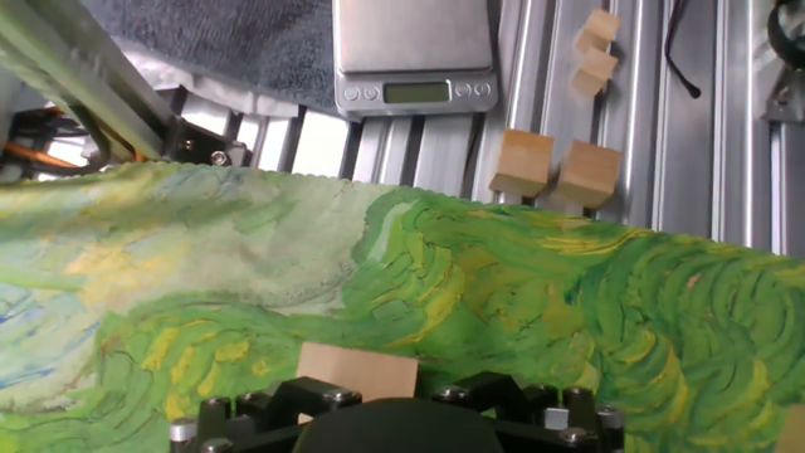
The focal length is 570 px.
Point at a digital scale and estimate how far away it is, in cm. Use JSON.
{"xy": [415, 63], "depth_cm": 37.1}
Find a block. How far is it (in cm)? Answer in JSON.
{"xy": [526, 149], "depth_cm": 34.9}
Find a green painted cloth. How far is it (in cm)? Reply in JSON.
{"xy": [183, 268], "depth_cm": 34.8}
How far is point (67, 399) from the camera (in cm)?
32.7
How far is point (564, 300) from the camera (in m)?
0.353
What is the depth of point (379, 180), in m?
0.373
